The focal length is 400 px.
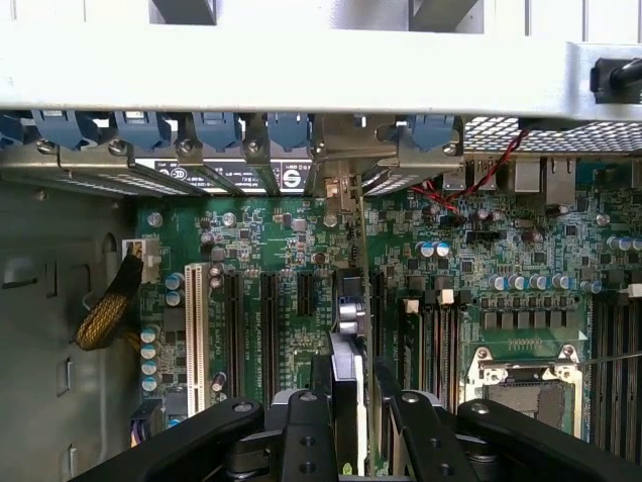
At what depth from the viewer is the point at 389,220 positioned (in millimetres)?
235

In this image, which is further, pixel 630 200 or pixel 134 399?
pixel 630 200

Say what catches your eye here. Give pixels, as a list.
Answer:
- gpu (363, 253)

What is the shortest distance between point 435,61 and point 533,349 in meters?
0.219

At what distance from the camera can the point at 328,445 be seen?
0.274 ft

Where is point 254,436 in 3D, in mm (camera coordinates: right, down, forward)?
(-17, 49, 99)

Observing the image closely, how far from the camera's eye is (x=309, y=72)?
0.260ft

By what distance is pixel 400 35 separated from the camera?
0.264 ft

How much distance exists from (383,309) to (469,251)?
0.209 feet

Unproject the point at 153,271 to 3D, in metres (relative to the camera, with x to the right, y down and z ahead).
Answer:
(-0.092, 0.017, 0.217)

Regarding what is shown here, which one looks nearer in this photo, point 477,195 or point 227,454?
point 227,454

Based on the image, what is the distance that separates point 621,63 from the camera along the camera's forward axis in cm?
8.6

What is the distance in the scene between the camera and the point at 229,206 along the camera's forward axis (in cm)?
22.8

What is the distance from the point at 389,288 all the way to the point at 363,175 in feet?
0.329

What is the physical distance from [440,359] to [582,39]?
22.9cm

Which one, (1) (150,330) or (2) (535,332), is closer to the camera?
(1) (150,330)

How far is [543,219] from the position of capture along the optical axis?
0.792ft

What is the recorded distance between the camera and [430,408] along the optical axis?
0.331ft
